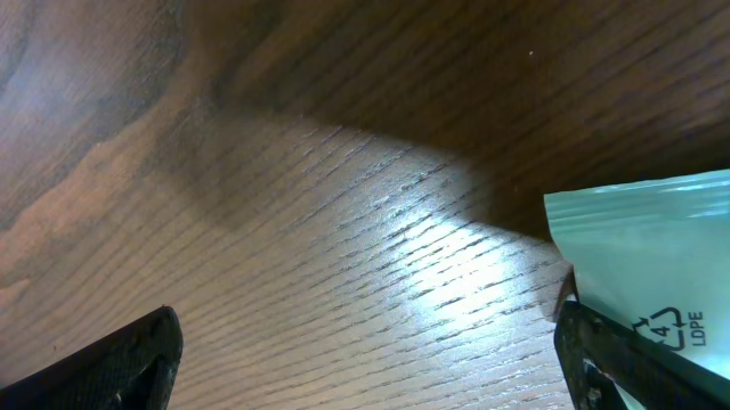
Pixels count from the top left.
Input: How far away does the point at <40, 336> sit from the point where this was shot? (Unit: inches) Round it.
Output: 7 in.
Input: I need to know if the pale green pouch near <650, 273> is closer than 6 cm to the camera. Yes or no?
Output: No.
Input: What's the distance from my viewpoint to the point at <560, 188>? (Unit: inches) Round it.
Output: 3 in.
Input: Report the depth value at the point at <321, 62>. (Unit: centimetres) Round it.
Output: 9 cm.
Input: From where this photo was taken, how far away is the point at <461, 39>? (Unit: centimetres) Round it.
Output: 8 cm.
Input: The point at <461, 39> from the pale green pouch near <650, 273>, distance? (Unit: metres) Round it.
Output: 0.07 m.
